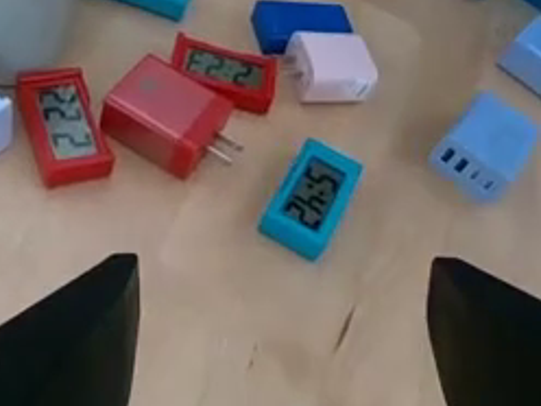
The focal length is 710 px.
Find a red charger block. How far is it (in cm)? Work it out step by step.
Location: (162, 114)
Endpoints: (114, 86), (212, 144)
Apparent size = sqrt((212 - 114)**2 + (144 - 86)**2) = 114 px
Physical size ~ 5.9 cm
Depth = focal length * physical size / apparent size = 710 * 5.9 / 114 = 36.7 cm
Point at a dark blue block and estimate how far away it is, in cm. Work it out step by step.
Location: (284, 16)
Endpoints: (254, 27), (352, 27)
Apparent size = 352 - 254 = 98 px
Physical size ~ 6.5 cm
Depth = focal length * physical size / apparent size = 710 * 6.5 / 98 = 47.1 cm
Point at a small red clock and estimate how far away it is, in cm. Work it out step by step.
Location: (236, 75)
Endpoints: (170, 60), (273, 88)
Apparent size = sqrt((273 - 170)**2 + (88 - 60)**2) = 107 px
Physical size ~ 6.3 cm
Depth = focal length * physical size / apparent size = 710 * 6.3 / 107 = 41.8 cm
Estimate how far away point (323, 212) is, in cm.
36.9
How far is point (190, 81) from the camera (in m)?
0.38
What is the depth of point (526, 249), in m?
0.41
